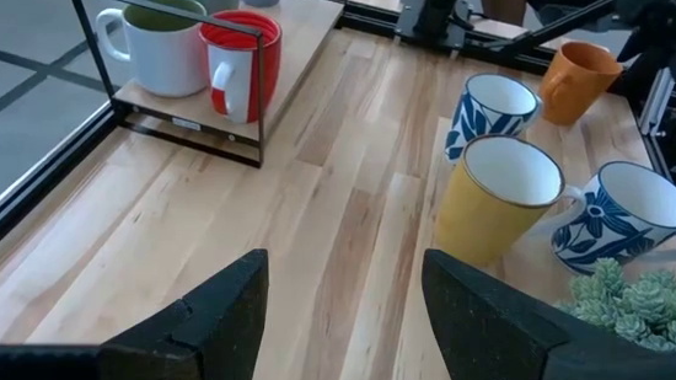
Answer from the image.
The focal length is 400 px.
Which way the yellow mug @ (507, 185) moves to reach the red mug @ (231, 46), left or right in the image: left.
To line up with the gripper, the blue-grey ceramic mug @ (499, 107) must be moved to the left in this image.
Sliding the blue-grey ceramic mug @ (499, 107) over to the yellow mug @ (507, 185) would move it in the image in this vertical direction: down.
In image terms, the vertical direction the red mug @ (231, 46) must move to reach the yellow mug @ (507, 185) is down.
